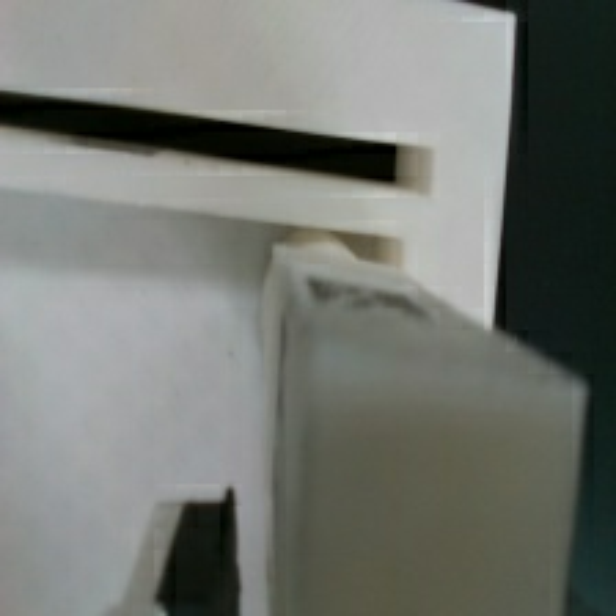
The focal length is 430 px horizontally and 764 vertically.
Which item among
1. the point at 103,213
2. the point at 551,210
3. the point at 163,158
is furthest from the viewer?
the point at 551,210

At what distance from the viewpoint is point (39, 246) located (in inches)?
4.98

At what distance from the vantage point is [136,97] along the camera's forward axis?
10.0 centimetres

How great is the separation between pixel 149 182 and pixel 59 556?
0.271 feet

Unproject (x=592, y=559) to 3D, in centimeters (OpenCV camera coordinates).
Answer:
(10.9, 5.6, 16.9)

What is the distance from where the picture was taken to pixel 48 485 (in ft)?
0.443

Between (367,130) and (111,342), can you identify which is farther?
(111,342)

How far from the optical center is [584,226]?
0.496 ft

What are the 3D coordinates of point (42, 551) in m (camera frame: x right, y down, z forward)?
(-0.085, 0.044, 0.137)

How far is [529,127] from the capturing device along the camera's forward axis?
14.4 cm

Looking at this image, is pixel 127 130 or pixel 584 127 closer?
pixel 127 130

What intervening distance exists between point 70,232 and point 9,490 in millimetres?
50

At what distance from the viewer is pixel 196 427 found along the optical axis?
0.457ft

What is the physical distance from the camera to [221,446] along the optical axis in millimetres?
141

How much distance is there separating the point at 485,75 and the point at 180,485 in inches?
4.44

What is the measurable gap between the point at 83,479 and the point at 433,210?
115 mm

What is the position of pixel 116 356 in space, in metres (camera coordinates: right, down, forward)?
(-0.060, 0.009, 0.133)

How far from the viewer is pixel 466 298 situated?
11.7 cm

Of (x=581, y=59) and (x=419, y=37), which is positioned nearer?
(x=419, y=37)

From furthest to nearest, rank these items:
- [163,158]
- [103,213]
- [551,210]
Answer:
[551,210], [103,213], [163,158]

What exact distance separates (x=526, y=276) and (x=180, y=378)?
0.386 ft

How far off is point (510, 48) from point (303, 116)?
54mm

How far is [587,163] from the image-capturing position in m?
0.148
